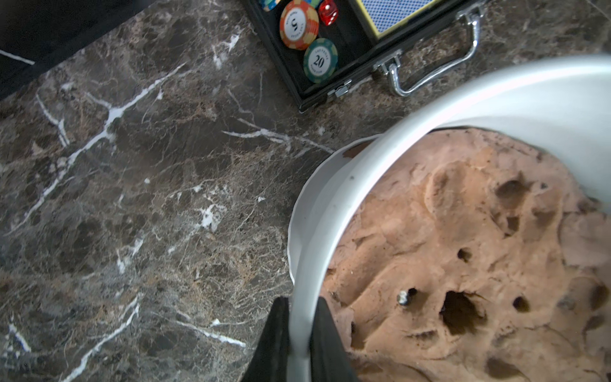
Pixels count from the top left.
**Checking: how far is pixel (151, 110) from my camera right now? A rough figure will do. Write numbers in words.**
twenty-five centimetres

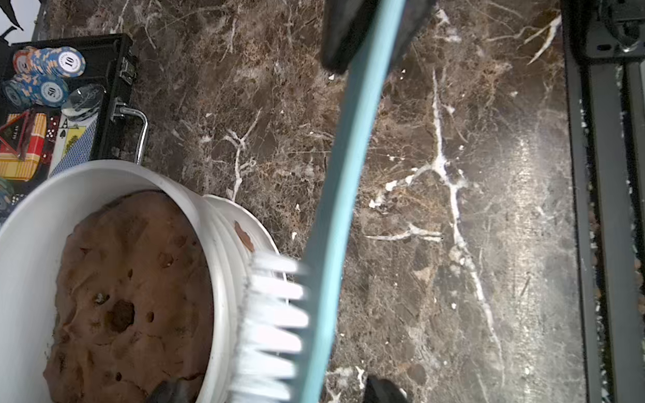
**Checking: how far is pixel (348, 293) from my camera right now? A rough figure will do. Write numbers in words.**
thirty-six centimetres

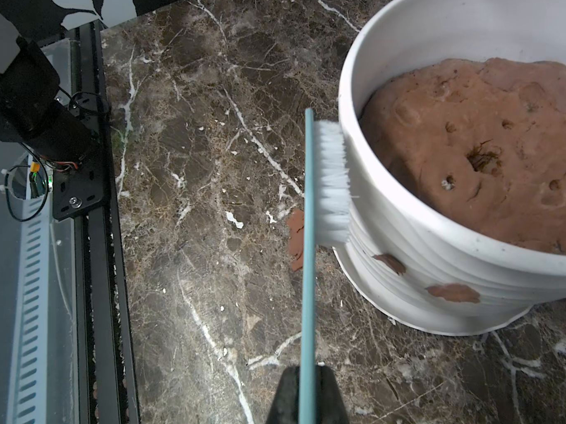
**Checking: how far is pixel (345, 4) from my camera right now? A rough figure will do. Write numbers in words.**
forty-seven centimetres

